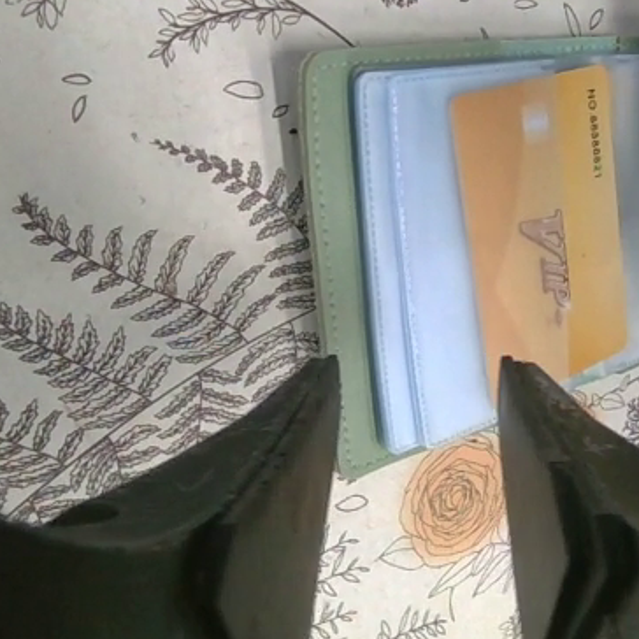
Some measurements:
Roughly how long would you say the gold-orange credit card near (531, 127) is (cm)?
8.4
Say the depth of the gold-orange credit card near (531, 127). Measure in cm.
19.4
